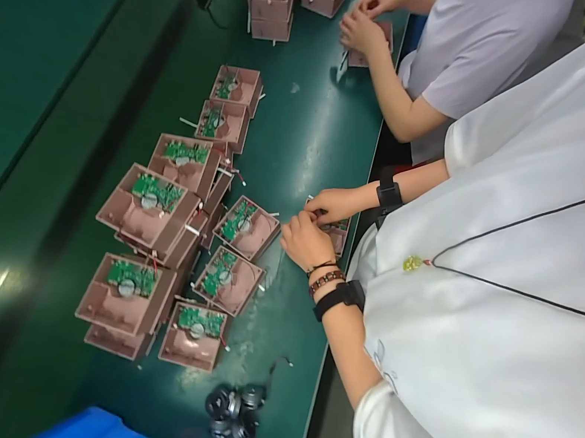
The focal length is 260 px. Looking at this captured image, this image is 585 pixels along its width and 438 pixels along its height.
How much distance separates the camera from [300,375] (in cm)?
49.2

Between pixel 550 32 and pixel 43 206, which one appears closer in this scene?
pixel 550 32

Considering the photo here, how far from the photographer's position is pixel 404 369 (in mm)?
208

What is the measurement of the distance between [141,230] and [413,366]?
0.402 m

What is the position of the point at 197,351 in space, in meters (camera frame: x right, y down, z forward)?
(-0.184, 0.257, 0.504)

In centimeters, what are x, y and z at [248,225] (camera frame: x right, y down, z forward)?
(-9.3, 1.4, 54.4)

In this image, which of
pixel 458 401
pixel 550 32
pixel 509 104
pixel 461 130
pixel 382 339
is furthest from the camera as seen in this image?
pixel 550 32

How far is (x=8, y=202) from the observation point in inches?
26.69

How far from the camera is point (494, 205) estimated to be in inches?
8.15

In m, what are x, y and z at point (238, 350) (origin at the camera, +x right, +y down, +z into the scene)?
(-0.106, 0.260, 0.511)

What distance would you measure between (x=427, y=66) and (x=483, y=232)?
1.755ft

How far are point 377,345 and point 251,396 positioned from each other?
0.321 metres

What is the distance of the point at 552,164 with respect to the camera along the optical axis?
0.183m

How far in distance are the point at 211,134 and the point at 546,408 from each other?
64.4 cm

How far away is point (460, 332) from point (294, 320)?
0.383 metres

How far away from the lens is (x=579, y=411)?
0.120 meters

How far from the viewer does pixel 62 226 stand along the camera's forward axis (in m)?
0.771

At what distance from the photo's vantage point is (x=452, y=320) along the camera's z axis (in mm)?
190

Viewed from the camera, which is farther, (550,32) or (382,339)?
(550,32)

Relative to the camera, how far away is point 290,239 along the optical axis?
1.483 ft

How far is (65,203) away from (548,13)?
3.794ft

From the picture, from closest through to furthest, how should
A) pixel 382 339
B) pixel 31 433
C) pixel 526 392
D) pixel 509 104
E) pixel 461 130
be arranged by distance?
pixel 526 392
pixel 382 339
pixel 509 104
pixel 461 130
pixel 31 433

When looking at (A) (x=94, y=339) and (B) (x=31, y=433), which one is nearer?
(A) (x=94, y=339)
